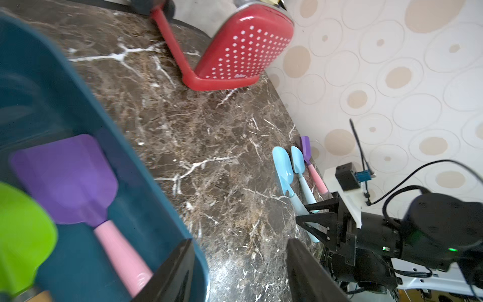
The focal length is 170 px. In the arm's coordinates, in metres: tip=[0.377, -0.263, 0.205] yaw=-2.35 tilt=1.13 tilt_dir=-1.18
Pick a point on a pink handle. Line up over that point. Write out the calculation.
Pink handle: pixel (134, 274)
Spot straight below the gripper: (148, 250)
Error right in the picture ≈ -0.015 m
Error up in the picture ≈ -0.022 m
Picture right, in the arm's axes = (cos(yaw), sin(yaw)) = (cos(-2.35), sin(-2.35)) = (-0.703, -0.711)
Picture up, in the arm's axes = (-sin(yaw), cos(yaw)) = (0.711, -0.703)
Move = error right * picture right + error up * picture up = -0.015 * (-0.703, -0.711) + (-0.022) * (0.711, -0.703) = (-0.005, 0.026) m
Goal = tip + move = (0.377, -0.263) + (-0.005, 0.026) = (0.372, -0.237) m
Distance to move = sqrt((-0.005)^2 + 0.026^2) = 0.026 m
Already lined up (within 0.02 m)? 0.026 >= 0.02, so no
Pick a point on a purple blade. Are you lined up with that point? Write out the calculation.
Purple blade: pixel (63, 170)
Spot straight below the gripper: (148, 250)
Error right in the picture ≈ -0.110 m
Error up in the picture ≈ 0.071 m
Picture right, in the arm's axes = (cos(yaw), sin(yaw)) = (cos(-2.35), sin(-2.35)) = (-0.703, -0.711)
Picture up, in the arm's axes = (-sin(yaw), cos(yaw)) = (0.711, -0.703)
Move = error right * picture right + error up * picture up = -0.110 * (-0.703, -0.711) + 0.071 * (0.711, -0.703) = (0.128, 0.028) m
Goal = tip + move = (0.377, -0.263) + (0.128, 0.028) = (0.505, -0.235) m
Distance to move = sqrt(0.128^2 + 0.028^2) = 0.131 m
Lined up (within 0.02 m)? 0.131 >= 0.02, so no
